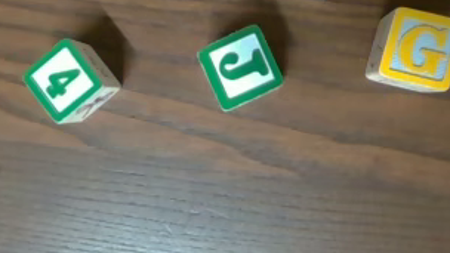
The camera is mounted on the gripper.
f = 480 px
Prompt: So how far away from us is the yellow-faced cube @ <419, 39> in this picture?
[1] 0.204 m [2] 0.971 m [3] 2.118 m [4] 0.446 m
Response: 1

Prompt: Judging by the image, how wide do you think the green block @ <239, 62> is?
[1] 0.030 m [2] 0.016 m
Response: 1

